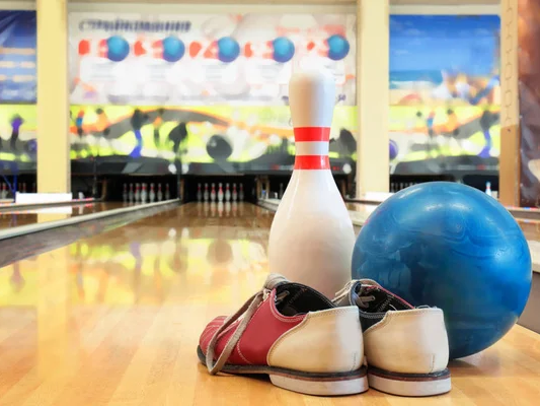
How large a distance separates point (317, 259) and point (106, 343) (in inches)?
14.6

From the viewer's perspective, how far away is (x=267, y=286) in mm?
863

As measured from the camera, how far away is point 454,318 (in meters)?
0.89

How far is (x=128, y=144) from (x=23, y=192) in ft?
4.70

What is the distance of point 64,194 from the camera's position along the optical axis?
24.8 ft

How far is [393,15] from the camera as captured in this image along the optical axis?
8.03 meters

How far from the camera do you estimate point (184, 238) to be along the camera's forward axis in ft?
9.78

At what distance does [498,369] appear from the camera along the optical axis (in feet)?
2.87

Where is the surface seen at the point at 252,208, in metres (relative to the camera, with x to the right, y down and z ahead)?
(-0.17, 0.05, 6.42)

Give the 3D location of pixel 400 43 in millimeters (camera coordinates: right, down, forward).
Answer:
(1551, -1895, 7993)

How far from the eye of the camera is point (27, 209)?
470 centimetres

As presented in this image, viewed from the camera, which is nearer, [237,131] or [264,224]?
[264,224]

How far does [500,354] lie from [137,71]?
7.26 m

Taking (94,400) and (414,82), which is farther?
(414,82)

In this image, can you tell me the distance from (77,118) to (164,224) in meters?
4.26

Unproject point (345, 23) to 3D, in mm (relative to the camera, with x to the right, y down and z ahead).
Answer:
(904, -2127, 7997)

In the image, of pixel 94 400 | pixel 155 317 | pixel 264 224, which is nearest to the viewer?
pixel 94 400

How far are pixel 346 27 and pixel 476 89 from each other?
1671mm

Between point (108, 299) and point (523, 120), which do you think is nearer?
point (108, 299)

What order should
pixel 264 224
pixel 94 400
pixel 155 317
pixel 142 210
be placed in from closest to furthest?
pixel 94 400, pixel 155 317, pixel 264 224, pixel 142 210

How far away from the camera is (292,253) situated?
3.74 feet

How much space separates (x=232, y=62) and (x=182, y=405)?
7381 mm

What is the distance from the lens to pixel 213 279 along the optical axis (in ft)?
5.54
